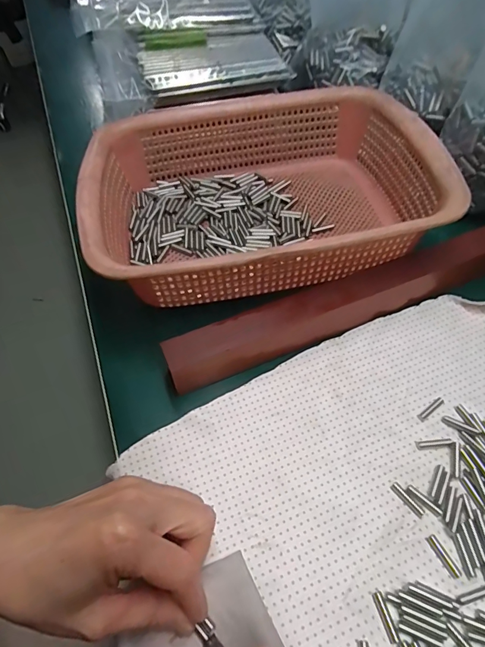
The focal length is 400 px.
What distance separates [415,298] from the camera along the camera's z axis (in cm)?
34.5

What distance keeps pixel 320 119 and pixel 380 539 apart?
38.9 cm

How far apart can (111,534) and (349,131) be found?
0.43 metres

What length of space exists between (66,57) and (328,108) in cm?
51.4

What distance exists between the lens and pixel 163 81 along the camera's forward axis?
397mm

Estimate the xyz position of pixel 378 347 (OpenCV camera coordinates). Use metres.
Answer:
(0.108, 0.019, 0.322)

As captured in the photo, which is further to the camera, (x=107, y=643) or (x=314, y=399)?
(x=107, y=643)

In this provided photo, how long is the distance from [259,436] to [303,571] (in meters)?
0.08

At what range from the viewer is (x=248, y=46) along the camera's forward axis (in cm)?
43.0

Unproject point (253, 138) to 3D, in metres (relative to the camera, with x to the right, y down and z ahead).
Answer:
(0.012, -0.197, 0.430)

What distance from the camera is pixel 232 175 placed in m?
0.45

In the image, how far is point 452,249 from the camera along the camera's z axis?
0.33 m

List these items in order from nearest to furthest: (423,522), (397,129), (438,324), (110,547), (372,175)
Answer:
1. (110,547)
2. (423,522)
3. (438,324)
4. (397,129)
5. (372,175)

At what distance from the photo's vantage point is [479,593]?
22.1 centimetres

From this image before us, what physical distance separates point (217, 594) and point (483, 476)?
0.583 ft

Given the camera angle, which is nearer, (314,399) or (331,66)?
(314,399)

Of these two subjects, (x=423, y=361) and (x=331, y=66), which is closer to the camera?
(x=423, y=361)

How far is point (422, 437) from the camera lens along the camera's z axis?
0.908ft

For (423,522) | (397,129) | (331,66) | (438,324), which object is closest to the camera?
(423,522)

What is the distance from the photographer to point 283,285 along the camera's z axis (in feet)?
1.10

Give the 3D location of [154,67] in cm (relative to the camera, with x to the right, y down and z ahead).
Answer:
(-8.9, -25.9, 40.7)

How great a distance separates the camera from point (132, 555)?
181 millimetres

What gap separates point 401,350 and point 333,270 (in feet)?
0.27
